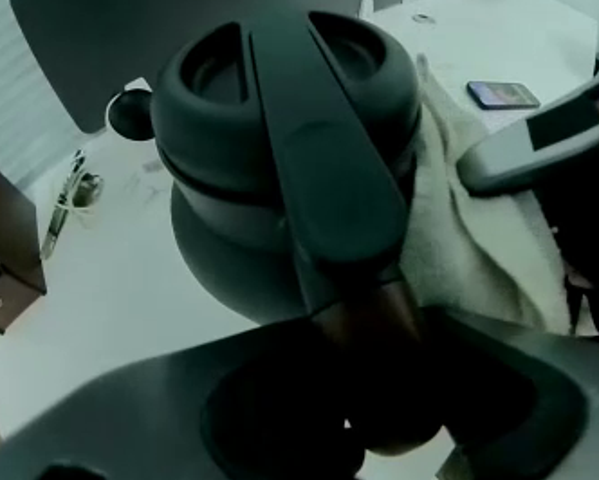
Query: Tell me the distance between the camera and the dark rounded kettle at pixel (222, 230). Measure in millimetres. Leave out the unit.
Result: 93
Query: The surface at (410, 334) is how far from the camera (millimetres)? Leave out the unit.
Result: 75
Query: Estimate the distance that separates the surface at (257, 300) and the dark rounded kettle at pixel (222, 230). Measure in millimetres. Leave out the unit.
Result: 30
Query: The surface at (392, 33): how much farther than the surface at (257, 300) (millimetres)? Leave out the unit.
Result: 372
Query: Is the surface at (507, 49) more remote from the camera than the surface at (255, 244)? (yes/no)
Result: yes
Query: Measure the straight-line distance from the surface at (161, 36) to the surface at (255, 244). Measure in millimetres. Leave out the unit.
Result: 432
Query: does the surface at (161, 36) sit closer to the lens than the surface at (242, 174) does
(yes/no)
Result: no
